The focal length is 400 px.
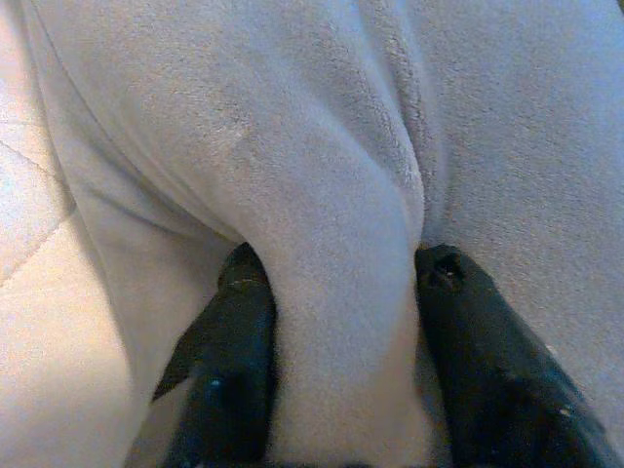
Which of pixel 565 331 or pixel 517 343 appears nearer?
pixel 517 343

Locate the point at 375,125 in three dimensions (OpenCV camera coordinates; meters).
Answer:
(0.012, -0.021, 0.077)

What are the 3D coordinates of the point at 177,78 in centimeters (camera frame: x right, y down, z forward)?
(-2.5, -2.8, 7.1)

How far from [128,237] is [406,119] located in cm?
8.0

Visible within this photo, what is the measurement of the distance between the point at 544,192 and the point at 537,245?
12mm

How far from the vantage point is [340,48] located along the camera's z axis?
0.075 m

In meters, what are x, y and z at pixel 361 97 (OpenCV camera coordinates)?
(0.009, -0.027, 0.076)

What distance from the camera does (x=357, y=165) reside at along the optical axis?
0.238 feet

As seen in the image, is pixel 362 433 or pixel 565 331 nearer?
pixel 362 433

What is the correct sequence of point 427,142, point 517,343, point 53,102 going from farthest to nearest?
1. point 53,102
2. point 427,142
3. point 517,343

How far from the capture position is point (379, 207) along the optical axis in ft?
0.238

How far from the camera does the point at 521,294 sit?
8.8 centimetres

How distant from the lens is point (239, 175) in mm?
69

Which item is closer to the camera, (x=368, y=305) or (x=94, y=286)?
(x=368, y=305)

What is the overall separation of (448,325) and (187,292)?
69 mm

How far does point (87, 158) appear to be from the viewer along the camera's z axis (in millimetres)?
107

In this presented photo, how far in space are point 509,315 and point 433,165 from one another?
36mm

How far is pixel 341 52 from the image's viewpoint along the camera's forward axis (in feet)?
0.245

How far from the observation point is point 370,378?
64 millimetres

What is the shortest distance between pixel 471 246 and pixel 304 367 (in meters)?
0.049

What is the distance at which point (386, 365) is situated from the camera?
65mm

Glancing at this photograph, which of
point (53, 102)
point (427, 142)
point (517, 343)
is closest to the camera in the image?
point (517, 343)

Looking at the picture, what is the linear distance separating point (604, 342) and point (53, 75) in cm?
15.0
